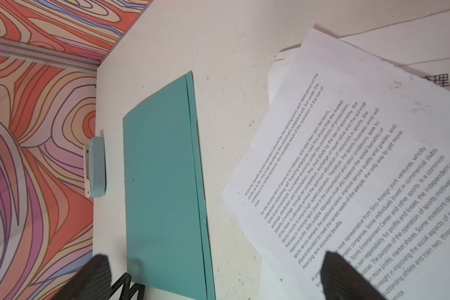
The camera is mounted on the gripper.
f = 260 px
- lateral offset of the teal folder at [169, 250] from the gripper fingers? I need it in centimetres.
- Just about 6.6 centimetres left.
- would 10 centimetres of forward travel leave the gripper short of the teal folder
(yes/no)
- yes
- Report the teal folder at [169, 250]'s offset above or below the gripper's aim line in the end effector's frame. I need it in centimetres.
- The gripper should go 27.2 centimetres down.
